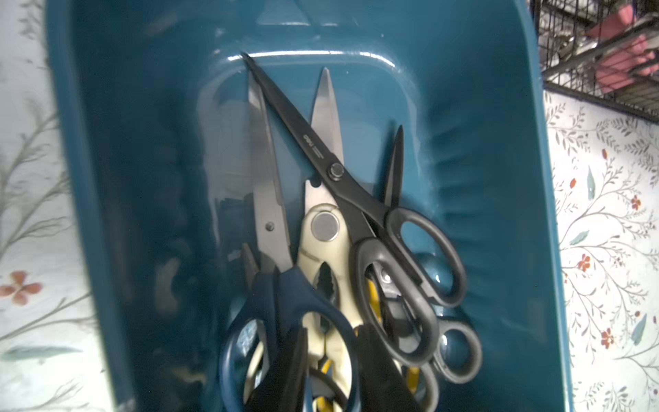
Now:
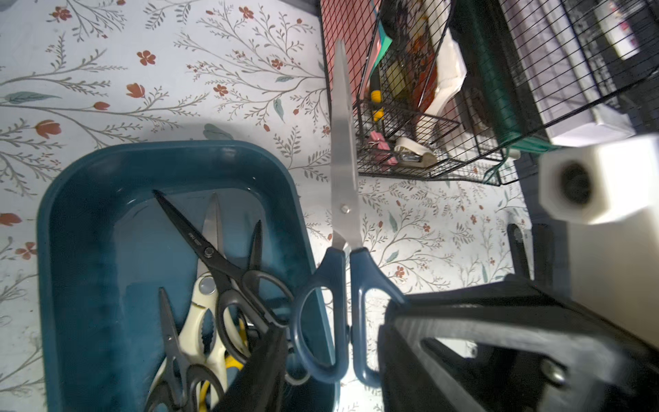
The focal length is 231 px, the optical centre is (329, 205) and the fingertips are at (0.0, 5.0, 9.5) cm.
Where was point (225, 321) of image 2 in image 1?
[365, 288]
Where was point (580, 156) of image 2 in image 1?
out of view
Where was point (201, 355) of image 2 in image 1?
[319, 336]
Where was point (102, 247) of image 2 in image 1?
[183, 133]
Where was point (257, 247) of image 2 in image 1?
[397, 169]
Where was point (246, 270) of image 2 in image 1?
[388, 206]
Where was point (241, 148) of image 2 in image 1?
out of view
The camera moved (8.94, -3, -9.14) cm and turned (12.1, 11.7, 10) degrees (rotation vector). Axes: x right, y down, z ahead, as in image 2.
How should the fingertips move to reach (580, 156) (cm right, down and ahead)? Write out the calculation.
Match in image 1: out of view, so can't triangulate
Depth by eye ≈ 10.0 cm
Right of the camera = (x - centre x) * depth / focal length = (580 - 329) * 10.0 / 231 = 10.9 cm
Down from the camera = (y - centre y) * depth / focal length = (156 - 205) * 10.0 / 231 = -2.1 cm
From the fingertips = (right, down, depth) - fingertips = (10.9, -2.1, 10.0) - (0.0, 5.0, 9.5) = (10.9, -7.1, 0.5) cm
Between the fingers? no
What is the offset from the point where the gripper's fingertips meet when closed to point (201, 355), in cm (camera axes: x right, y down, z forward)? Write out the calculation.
Match in image 1: (319, 336)
Lens distortion: small
Without the rotation = (319, 336) rotated by (-12.1, -11.7, -10) degrees = (298, 419)
Disparity in x = 298 - 201 = 97 px
Pixels from centre = 298 - 329 = -31 px
Depth = (focal length * move right - pixels from centre * move ahead) / disparity = (231 * 8.94 - (-31) * (-9.14)) / 97 = (2065.14 - 283.34) / 97 = 1781.8 / 97 = 18.4 cm
Right of the camera ≈ -10.1 cm
Down from the camera ≈ 11.2 cm
From the fingertips = (right, down, depth) - fingertips = (-10.1, 11.2, 18.4) - (0.0, 5.0, 9.5) = (-10.1, 6.2, 8.9) cm
Between the fingers? no
